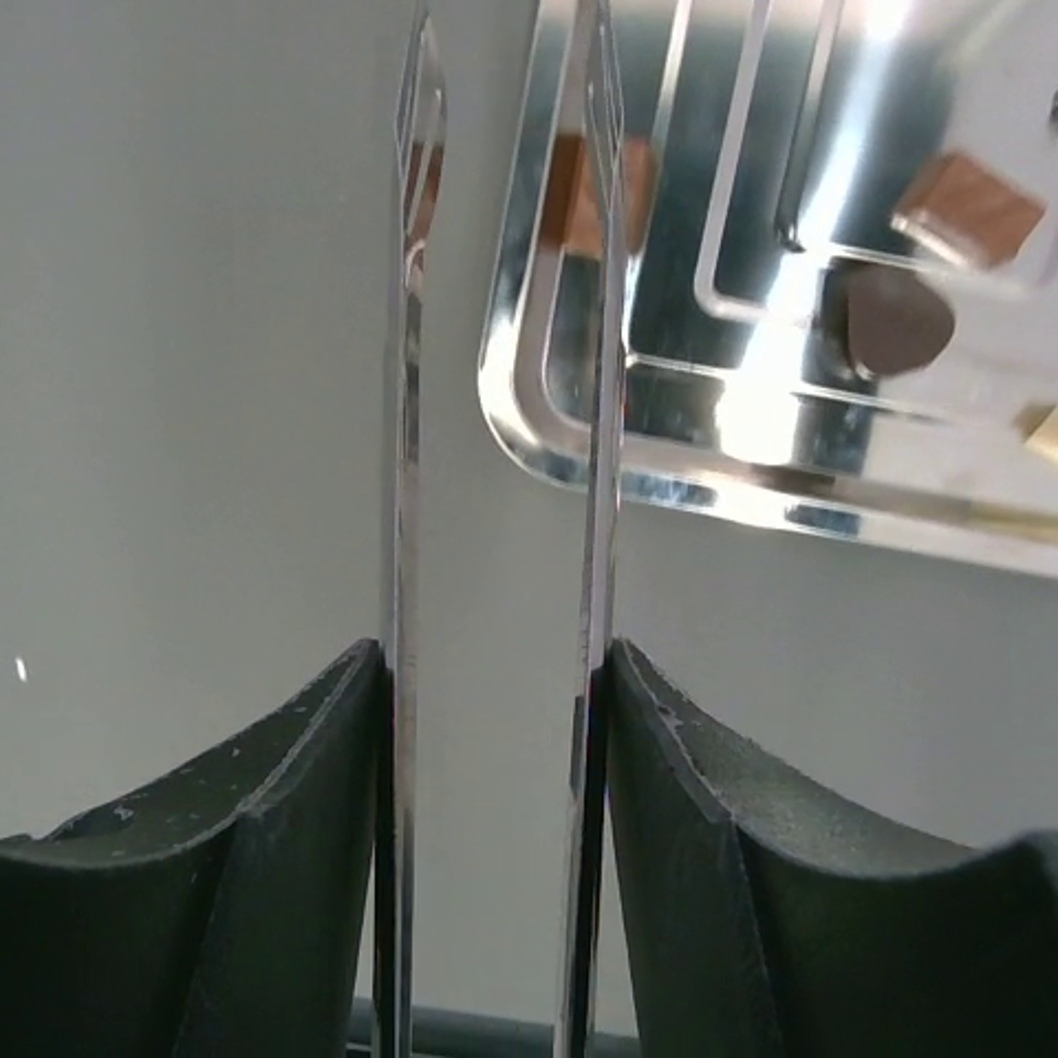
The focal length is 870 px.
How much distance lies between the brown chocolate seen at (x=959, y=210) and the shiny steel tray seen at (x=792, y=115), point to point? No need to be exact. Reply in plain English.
The distance is about 6 cm.
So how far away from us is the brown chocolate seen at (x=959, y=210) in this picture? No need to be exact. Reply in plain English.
Close to 25 cm.
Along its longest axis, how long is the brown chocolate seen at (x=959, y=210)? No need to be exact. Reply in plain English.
4 cm end to end.
